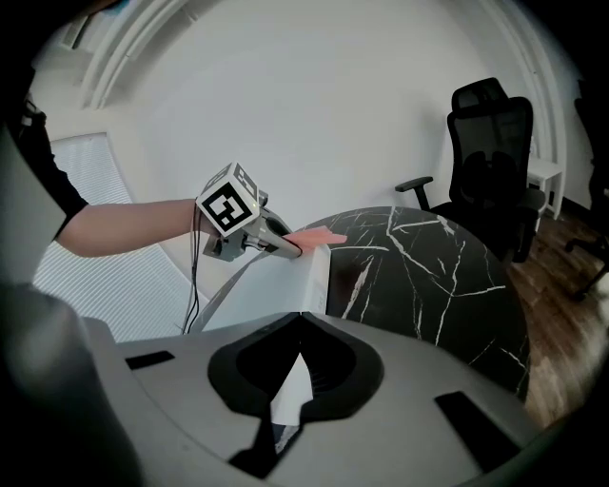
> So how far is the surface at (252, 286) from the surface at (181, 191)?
1140 millimeters
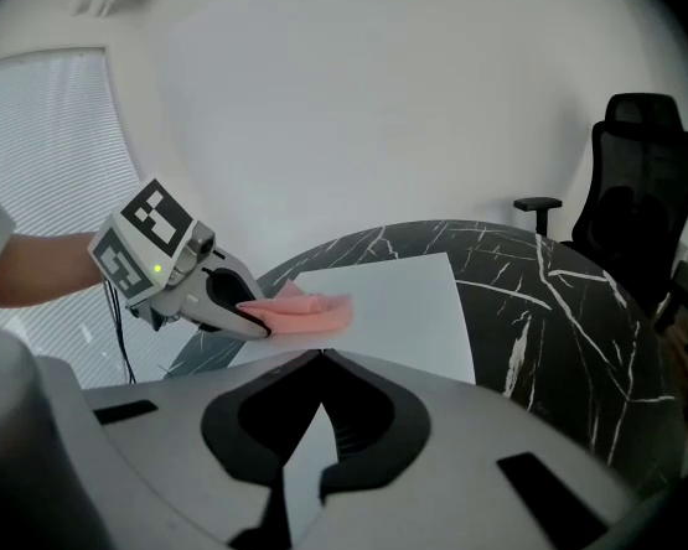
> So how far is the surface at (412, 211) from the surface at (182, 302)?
801 millimeters
